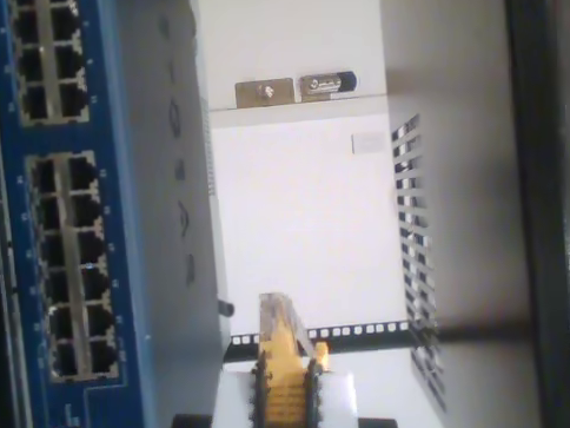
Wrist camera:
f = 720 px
- Say whether the blue network switch seen at (132, 250) is located less than 600 mm from the camera that shot this.
= Yes.
- I need the actual distance from the spot at (214, 290) to the blue network switch seen at (132, 250), not the on-screen one. [millimetres] Just the number.
= 204
- What is the distance between the camera and the spot at (514, 6), in millimetres? Just the number.
= 263
- How far apart, point to point, are the spot at (555, 225) and the spot at (106, 360), in millimetres? Just the number.
= 173
